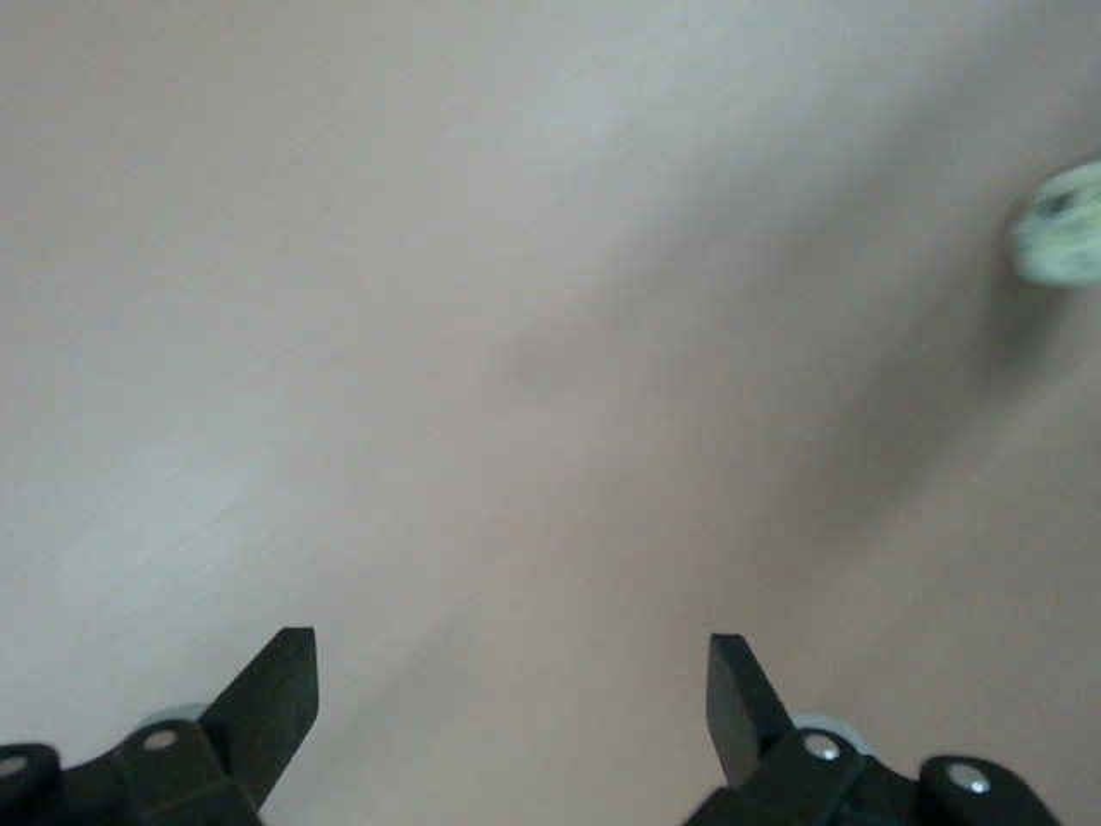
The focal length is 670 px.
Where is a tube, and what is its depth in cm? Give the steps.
Location: (1064, 226)
Opposite edges: (1054, 178), (1054, 286)
Span in the image = 286 - 178 = 108 px
True span ≈ 7.1 cm
Distance = focal length · true span / span in the image = 670 · 7.1 / 108 = 44.0 cm
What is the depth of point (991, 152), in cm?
43.3
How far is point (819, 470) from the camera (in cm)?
44.3
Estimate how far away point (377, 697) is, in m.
0.42
